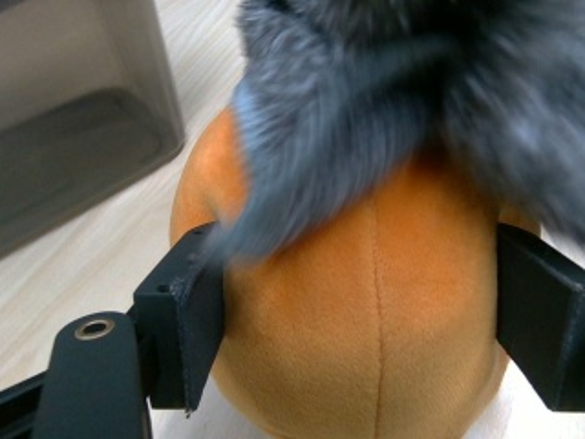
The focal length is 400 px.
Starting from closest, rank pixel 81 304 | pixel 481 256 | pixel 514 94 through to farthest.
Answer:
pixel 514 94 → pixel 481 256 → pixel 81 304

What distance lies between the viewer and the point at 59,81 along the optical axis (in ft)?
0.609

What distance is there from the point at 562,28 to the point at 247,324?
0.256ft

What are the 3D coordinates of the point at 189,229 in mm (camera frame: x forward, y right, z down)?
(100, -25, 3)

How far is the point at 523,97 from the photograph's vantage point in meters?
0.062

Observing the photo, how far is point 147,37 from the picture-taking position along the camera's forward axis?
0.203 metres

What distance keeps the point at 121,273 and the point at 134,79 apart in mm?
99

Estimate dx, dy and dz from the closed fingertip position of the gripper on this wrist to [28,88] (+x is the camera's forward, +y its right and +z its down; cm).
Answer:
(6.6, -13.1, -6.4)

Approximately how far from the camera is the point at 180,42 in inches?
14.42

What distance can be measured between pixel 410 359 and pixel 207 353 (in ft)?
0.132

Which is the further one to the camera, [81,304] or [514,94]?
[81,304]

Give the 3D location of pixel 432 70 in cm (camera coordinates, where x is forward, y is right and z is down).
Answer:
(6.9, 2.5, -2.7)

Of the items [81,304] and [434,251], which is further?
[81,304]

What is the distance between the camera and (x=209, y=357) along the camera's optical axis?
0.082 metres

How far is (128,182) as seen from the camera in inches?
9.65

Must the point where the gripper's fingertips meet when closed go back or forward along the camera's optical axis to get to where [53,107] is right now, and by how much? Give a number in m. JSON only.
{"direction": "forward", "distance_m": 0.078}

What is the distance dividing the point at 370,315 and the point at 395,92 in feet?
0.139

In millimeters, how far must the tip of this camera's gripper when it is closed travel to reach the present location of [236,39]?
310

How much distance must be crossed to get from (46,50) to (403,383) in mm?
190

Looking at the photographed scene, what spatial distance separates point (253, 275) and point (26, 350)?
6.15 inches

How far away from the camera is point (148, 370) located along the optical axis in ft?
0.227

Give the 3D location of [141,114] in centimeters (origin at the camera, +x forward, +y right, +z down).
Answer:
(22.4, -8.2, -5.8)

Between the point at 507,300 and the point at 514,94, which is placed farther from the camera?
the point at 507,300

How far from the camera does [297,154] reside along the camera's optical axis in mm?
75

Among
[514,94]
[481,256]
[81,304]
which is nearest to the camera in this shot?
[514,94]

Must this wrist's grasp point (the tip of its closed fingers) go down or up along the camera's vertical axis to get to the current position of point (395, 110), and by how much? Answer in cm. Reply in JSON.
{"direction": "up", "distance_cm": 2.8}

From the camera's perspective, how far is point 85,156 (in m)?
0.216
